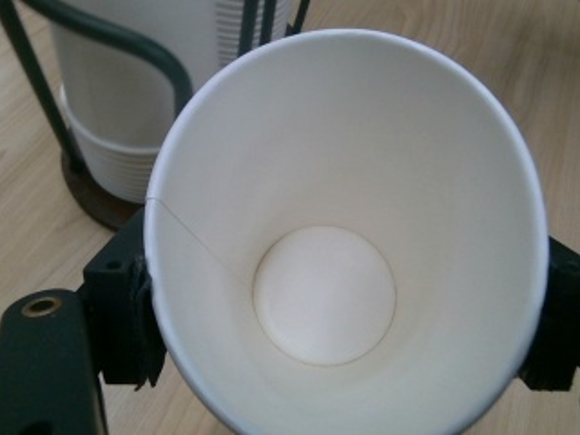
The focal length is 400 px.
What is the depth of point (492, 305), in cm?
7.3
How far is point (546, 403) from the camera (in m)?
0.22
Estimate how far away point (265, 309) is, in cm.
12.9
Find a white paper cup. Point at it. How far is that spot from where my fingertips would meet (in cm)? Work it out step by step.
Where the fingertips would meet: at (314, 224), depth ≈ 11.2 cm
White paper cup: at (348, 236), depth ≈ 13.5 cm
Ahead = object depth − fingertip depth = 13.5 − 11.2 = 2.3 cm
Right of the fingertips ≈ 1.4 cm
Down from the fingertips ≈ 0.5 cm
Total distance = √(ahead² + right² + down²) = √(2.3² + 1.4² + 0.5²) = 2.7 cm
